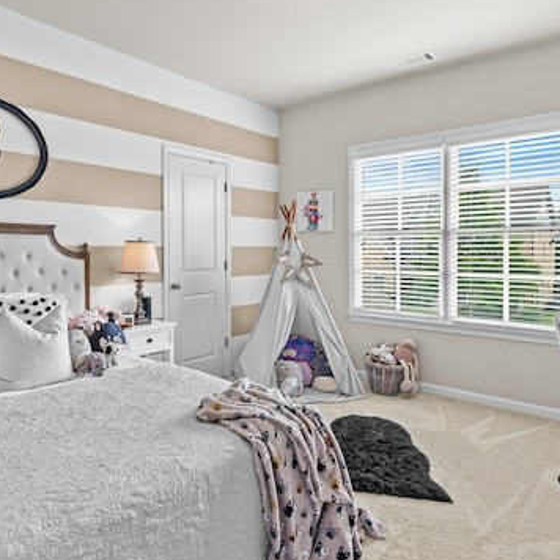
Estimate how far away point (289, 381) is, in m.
4.25
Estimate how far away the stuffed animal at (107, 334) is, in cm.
272.4
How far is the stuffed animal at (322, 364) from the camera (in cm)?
450.8
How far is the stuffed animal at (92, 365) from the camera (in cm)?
247.1
